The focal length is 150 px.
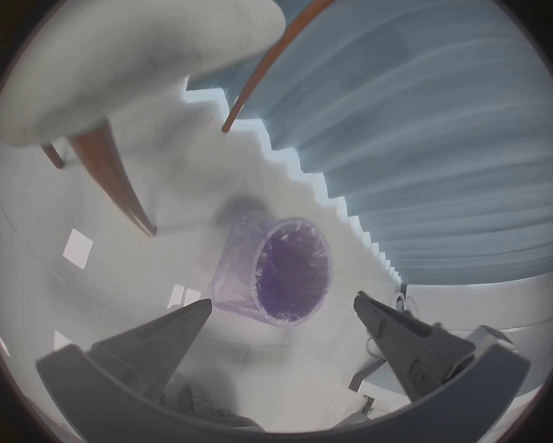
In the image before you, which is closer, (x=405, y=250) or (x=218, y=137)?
(x=218, y=137)

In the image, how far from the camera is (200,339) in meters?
0.362

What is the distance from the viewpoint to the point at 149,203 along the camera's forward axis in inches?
13.81

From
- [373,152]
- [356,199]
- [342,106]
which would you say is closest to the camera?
[342,106]

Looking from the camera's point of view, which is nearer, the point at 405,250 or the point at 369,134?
the point at 369,134

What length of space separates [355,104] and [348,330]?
1.141 metres

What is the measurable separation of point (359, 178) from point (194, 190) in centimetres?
63.8

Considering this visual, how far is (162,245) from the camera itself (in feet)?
1.177

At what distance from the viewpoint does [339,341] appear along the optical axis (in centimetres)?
72.5

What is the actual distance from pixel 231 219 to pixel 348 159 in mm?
507

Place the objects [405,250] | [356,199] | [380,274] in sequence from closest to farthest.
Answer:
[356,199]
[405,250]
[380,274]

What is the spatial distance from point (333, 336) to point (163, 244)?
914 mm

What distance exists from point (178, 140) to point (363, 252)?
120.7 centimetres

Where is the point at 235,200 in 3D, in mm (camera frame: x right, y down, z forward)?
(-135, -69, 503)

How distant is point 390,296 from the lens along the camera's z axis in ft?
4.537

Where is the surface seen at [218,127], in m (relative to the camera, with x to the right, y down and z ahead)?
(-0.211, -0.339, 0.490)

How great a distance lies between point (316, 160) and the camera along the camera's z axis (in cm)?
58.4

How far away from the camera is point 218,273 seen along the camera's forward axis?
43.5cm

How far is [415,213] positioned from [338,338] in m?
0.820

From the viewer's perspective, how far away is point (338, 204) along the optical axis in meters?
0.866

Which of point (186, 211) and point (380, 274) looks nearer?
point (186, 211)

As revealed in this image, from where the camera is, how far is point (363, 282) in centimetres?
96.3

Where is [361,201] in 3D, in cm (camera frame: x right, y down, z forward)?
(46.7, -11.2, 78.1)
